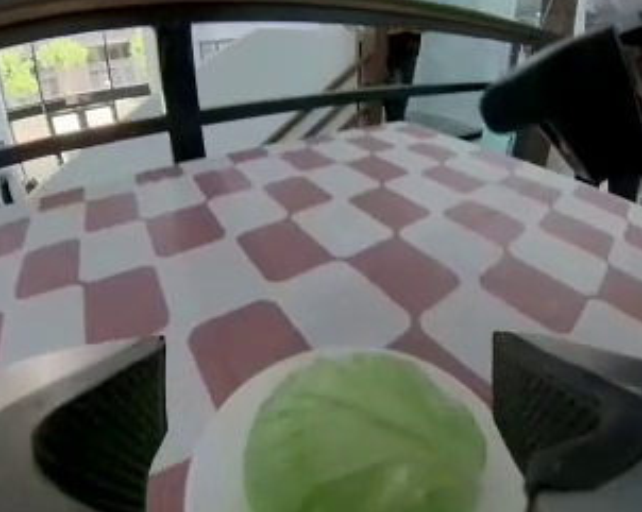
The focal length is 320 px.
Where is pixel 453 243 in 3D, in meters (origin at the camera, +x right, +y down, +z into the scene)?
(0.130, -0.010, 0.301)

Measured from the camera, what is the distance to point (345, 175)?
0.430 meters

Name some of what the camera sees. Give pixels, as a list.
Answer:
- cabbage [364,474]

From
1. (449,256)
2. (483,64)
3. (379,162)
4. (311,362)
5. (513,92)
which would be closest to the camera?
(513,92)

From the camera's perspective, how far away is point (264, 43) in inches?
70.05

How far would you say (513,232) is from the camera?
1.024ft

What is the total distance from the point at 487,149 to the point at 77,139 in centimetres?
72.0

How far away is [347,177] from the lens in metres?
0.427

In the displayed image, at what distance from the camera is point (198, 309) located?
9.41 inches

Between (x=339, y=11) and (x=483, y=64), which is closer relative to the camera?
(x=339, y=11)

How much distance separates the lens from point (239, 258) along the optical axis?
0.943 ft

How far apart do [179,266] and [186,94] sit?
36.4 cm

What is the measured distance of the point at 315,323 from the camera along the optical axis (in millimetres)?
230

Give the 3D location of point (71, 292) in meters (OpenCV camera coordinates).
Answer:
(-0.212, 0.039, 0.242)

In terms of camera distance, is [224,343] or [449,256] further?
[449,256]

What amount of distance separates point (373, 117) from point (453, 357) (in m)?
2.658

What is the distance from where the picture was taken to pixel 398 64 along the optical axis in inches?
104.34

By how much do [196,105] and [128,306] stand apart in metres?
0.406
